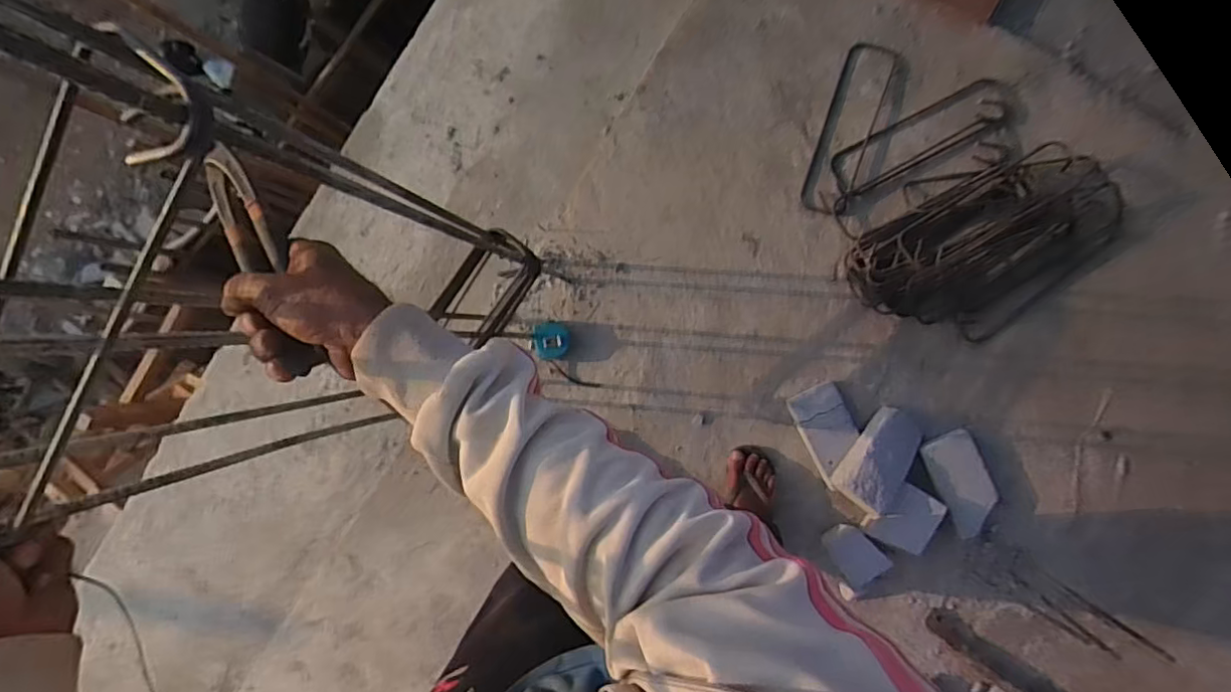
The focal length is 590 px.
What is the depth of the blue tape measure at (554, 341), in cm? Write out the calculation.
Edges: (532, 340), (571, 340)
Actual size ≈ 8.6 cm
Apparent size = 571 - 532 = 39 px
Depth = focal length * actual size / apparent size = 590 * 8.6 / 39 = 130.1 cm
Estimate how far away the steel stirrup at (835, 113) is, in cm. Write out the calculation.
Edges: (885, 46), (828, 214)
Actual size ≈ 36.5 cm
Apparent size = sqrt((885 - 828)^2 + (214 - 46)^2) = 177 px
Depth = focal length * actual size / apparent size = 590 * 36.5 / 177 = 121.7 cm
